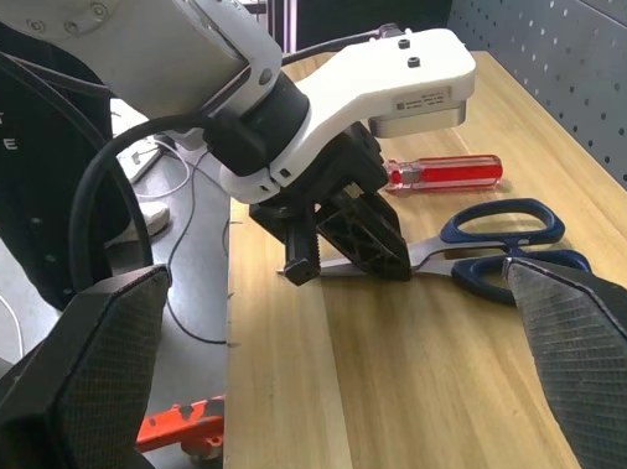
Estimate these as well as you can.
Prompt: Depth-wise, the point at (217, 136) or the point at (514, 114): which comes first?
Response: That would be the point at (217, 136).

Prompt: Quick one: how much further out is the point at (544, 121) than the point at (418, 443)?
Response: by 21.9cm

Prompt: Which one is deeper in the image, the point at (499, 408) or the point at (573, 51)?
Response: The farther one is the point at (573, 51).

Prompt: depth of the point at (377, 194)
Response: Approximately 27.6cm.

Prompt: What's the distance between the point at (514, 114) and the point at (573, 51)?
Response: approx 6.5cm

